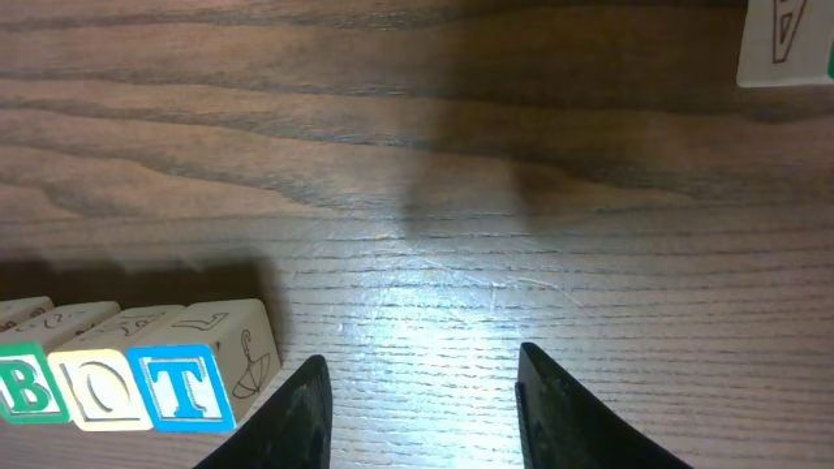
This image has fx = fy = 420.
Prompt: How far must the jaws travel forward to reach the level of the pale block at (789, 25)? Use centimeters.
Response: 2.4cm

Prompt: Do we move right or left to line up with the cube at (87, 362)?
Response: left

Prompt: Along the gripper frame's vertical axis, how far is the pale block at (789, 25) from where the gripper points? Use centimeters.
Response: 7.4cm up

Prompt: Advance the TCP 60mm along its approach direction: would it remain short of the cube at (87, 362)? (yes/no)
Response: no

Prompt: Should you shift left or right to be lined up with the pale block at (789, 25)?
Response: right

